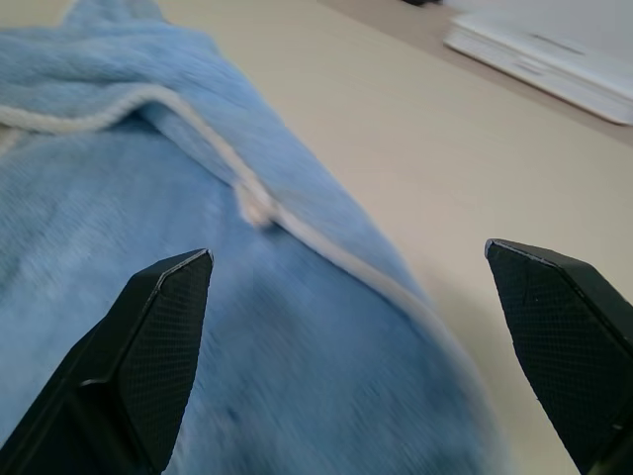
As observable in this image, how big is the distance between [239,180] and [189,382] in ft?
0.347

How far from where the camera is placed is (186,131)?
188 mm

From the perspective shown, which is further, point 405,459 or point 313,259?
point 313,259

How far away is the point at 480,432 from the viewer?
110 millimetres

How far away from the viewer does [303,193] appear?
0.173 m

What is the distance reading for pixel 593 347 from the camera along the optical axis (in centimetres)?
6.5

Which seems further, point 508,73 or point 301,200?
point 508,73

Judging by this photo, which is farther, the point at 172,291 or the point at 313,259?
the point at 313,259

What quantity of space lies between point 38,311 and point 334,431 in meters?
0.100

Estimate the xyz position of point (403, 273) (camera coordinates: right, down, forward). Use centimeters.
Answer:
(3.5, 1.4, 14.8)

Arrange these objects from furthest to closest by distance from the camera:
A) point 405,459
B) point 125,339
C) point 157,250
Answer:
point 157,250 → point 405,459 → point 125,339

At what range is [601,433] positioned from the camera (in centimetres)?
6.3

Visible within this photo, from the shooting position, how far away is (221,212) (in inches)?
6.46

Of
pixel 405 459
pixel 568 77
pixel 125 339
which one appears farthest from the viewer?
pixel 568 77

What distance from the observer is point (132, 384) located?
6.1 centimetres

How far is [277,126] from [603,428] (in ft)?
0.600

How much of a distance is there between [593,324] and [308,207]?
0.117 meters

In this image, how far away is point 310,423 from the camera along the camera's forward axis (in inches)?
4.32

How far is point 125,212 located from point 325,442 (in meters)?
0.114

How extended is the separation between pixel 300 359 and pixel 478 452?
56 mm

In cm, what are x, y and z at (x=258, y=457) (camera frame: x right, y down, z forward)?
(-1.4, 5.8, 10.3)

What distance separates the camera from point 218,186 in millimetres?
174

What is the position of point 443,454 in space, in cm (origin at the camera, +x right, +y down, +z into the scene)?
(3.6, 6.0, 10.6)
